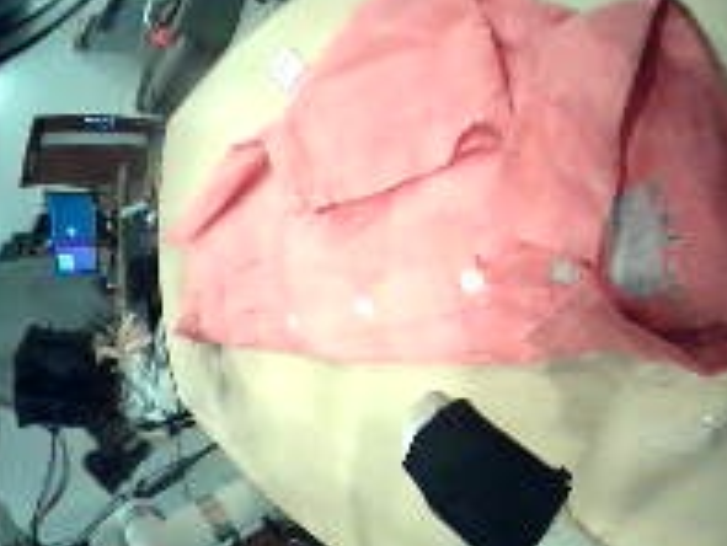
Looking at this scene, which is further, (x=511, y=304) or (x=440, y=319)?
(x=440, y=319)

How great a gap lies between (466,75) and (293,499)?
0.520 meters

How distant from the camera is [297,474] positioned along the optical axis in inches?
12.27

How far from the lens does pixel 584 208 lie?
0.262 ft

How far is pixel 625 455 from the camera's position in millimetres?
97

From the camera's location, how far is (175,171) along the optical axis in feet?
1.784

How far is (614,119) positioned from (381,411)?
235mm

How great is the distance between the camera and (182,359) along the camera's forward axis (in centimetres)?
58.7

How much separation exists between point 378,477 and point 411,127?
28.9 cm

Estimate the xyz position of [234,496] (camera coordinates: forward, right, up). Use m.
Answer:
(0.397, -0.257, -0.406)

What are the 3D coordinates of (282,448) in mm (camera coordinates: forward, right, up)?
(325, -115, -232)

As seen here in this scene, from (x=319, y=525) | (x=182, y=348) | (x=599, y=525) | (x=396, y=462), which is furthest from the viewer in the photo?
(x=182, y=348)

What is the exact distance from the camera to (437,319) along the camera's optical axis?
0.154 metres

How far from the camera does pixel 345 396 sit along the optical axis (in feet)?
0.783

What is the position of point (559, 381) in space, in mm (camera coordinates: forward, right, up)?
(128, 112, -61)

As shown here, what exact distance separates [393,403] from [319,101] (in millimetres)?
230

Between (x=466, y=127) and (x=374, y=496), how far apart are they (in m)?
0.317

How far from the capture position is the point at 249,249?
310 millimetres

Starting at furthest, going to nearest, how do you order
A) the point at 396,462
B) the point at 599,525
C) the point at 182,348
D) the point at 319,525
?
the point at 182,348, the point at 319,525, the point at 396,462, the point at 599,525

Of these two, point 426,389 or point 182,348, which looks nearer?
point 426,389

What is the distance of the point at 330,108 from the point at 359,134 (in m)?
0.030

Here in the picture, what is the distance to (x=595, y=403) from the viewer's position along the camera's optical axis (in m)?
0.113
